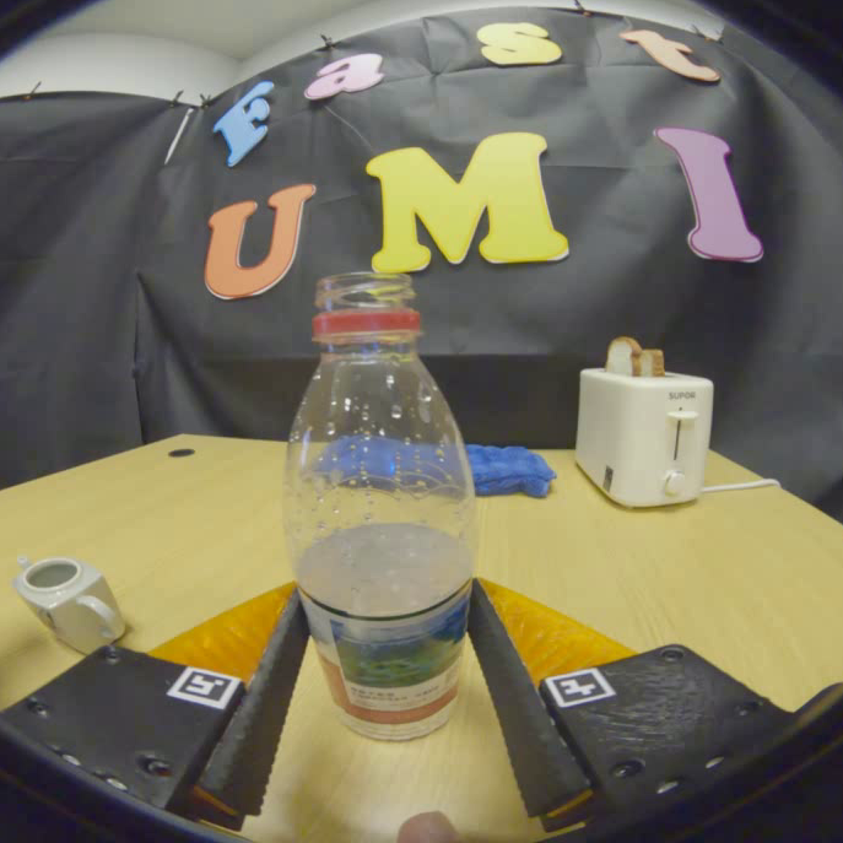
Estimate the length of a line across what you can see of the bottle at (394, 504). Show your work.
True size ≈ 5.3 cm
Edges: (284, 510), (473, 501)
Size in the image = √((473 - 284)² + (510 - 501)²) = 189 px
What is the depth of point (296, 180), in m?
0.725
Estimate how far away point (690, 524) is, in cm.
30.3
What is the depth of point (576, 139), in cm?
47.3
